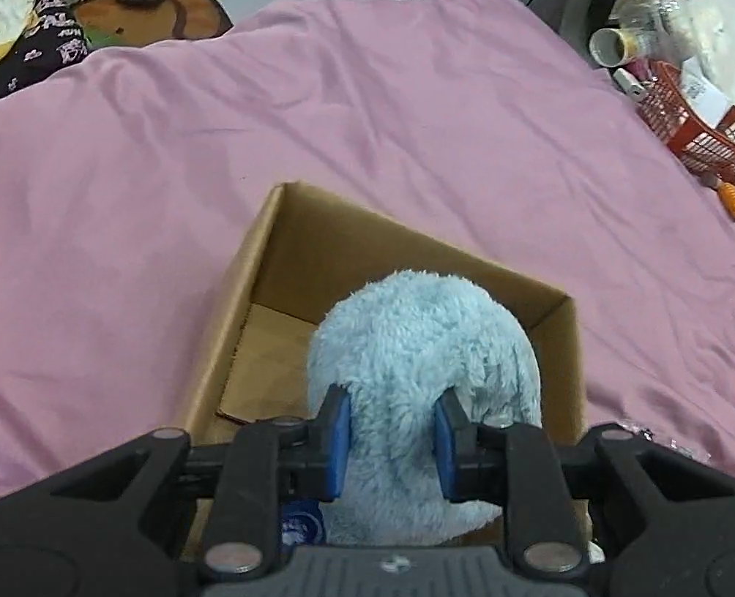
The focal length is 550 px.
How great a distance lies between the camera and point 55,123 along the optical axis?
282mm

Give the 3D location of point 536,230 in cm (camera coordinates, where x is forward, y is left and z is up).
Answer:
(39.9, -12.9, 5.1)

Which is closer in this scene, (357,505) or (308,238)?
(357,505)

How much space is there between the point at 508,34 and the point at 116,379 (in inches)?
20.35

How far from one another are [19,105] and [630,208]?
1.657 ft

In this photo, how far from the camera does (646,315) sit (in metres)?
0.400

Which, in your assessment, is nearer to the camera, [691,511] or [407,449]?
[691,511]

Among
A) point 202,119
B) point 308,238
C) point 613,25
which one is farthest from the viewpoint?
point 613,25

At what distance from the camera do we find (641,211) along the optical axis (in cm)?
46.8

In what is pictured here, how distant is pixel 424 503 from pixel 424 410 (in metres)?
0.028

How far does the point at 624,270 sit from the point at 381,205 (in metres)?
0.219

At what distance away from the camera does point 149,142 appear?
303 mm

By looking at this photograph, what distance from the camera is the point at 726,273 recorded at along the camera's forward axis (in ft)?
1.600

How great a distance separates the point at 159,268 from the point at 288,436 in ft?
0.654

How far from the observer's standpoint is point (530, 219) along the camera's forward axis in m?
0.402

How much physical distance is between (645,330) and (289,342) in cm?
28.2

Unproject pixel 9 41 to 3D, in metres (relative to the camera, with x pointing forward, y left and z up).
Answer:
(0.640, 0.564, 0.387)

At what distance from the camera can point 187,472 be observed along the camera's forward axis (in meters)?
0.092

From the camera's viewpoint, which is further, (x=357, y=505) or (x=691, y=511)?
(x=357, y=505)

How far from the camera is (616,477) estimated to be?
0.080 meters

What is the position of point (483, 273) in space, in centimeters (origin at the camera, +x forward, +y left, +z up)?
(24.8, -5.3, 1.1)

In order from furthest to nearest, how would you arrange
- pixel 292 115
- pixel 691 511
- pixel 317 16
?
pixel 317 16, pixel 292 115, pixel 691 511

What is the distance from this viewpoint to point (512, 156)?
430 mm
